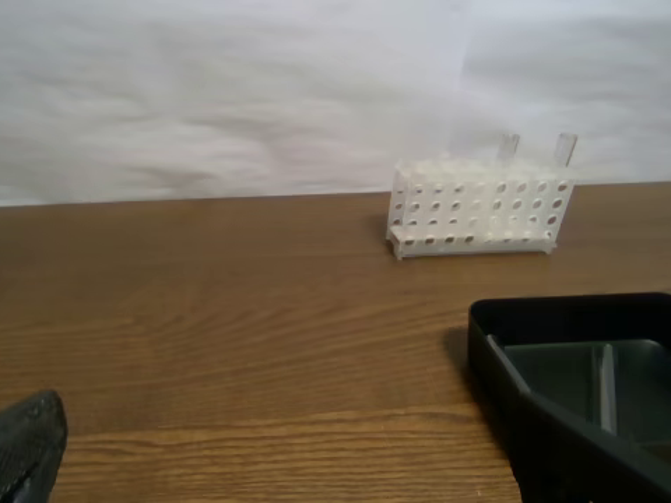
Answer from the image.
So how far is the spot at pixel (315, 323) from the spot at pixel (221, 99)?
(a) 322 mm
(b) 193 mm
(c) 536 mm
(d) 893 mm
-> a
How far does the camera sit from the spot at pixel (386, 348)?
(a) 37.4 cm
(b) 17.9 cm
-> a
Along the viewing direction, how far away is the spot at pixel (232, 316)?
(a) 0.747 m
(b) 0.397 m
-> b
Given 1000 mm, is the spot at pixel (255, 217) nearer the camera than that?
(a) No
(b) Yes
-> b
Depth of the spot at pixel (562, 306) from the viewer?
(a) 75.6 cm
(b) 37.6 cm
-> b
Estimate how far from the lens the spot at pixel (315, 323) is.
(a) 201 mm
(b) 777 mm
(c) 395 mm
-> c
